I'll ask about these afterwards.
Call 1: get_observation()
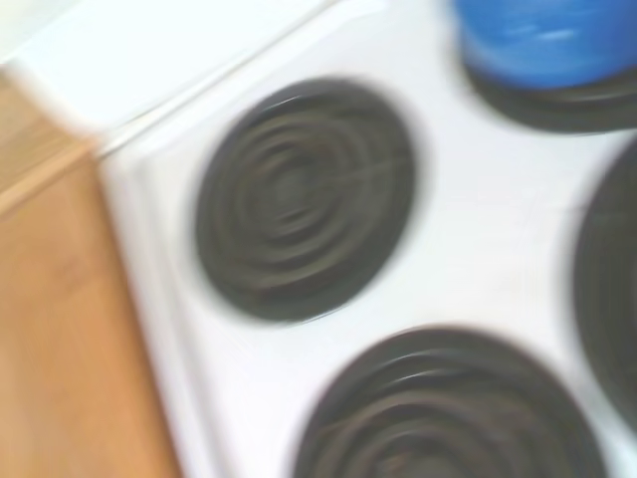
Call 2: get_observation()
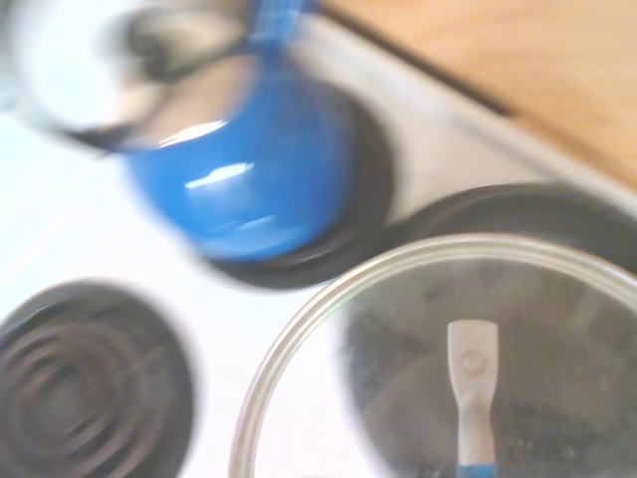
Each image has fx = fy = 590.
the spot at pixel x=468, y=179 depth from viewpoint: 464 millimetres
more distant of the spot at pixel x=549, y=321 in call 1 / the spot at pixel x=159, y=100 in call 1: The spot at pixel x=159, y=100 in call 1
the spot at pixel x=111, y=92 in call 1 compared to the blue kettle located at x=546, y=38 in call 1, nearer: The blue kettle located at x=546, y=38 in call 1
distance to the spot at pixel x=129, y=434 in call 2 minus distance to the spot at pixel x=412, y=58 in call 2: -80 millimetres
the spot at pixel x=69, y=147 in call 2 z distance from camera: 531 millimetres
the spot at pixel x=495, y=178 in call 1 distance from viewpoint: 394 millimetres
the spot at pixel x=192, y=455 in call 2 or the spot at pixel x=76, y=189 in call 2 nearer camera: The spot at pixel x=192, y=455 in call 2
